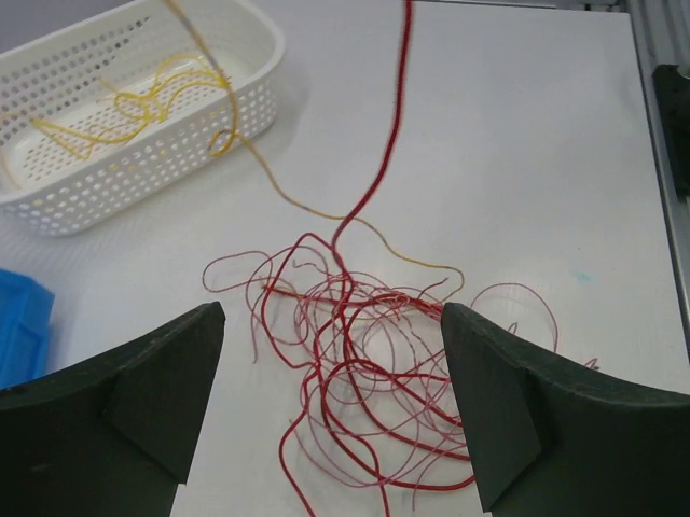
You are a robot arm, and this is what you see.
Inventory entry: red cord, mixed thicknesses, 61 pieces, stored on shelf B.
Prompt: What's the horizontal offset of the basket at (152, 161) from the tool tip in this view?
Response: Left 183 mm

Prompt: If the gripper moves 100 mm in the direction it points, is it still short of the basket at (152, 161), or not? Reply YES or NO.
Response: YES

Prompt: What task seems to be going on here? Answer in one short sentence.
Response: Cords of different colours seem to be getting sorted into containers.

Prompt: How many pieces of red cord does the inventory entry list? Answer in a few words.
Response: 61 pieces

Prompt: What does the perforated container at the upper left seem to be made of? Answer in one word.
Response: Plastic

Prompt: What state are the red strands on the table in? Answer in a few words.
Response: Loose and tangled together

